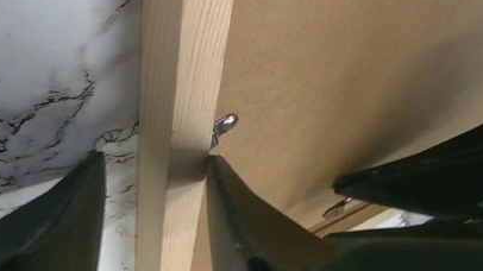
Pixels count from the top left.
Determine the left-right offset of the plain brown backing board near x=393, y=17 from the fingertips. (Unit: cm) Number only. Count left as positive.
-9.3
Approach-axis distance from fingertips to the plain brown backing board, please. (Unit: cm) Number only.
6.4
